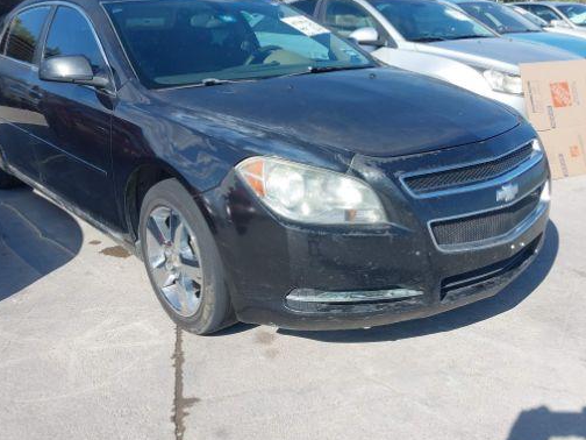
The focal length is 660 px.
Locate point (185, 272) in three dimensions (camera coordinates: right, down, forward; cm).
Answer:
(-52, 26, 323)

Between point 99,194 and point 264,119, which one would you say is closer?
point 264,119

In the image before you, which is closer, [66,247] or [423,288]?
[423,288]

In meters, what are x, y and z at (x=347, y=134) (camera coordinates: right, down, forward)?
(0.23, -0.37, 2.88)

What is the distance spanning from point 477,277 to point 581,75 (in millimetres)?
4268

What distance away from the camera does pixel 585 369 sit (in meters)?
2.99

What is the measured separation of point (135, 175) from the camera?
3.38 metres

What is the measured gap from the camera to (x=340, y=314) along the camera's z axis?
2777 millimetres

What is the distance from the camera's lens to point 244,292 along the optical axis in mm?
2866

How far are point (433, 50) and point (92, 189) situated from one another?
441cm

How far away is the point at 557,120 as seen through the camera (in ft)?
20.3

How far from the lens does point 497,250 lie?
9.68 ft

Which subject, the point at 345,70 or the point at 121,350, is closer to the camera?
the point at 121,350

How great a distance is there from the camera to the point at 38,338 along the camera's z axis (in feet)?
11.1

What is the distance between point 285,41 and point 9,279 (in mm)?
2247

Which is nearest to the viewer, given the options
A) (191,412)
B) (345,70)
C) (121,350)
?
(191,412)

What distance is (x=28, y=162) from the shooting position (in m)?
4.73

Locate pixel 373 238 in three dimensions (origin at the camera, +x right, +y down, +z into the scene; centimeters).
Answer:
(32, 7, 267)

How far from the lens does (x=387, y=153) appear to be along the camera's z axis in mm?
2764

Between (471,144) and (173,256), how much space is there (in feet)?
4.98

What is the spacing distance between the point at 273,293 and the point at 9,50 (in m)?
3.49

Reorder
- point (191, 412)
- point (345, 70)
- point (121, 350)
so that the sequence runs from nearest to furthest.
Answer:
point (191, 412) < point (121, 350) < point (345, 70)

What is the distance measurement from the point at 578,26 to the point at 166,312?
12.6 meters
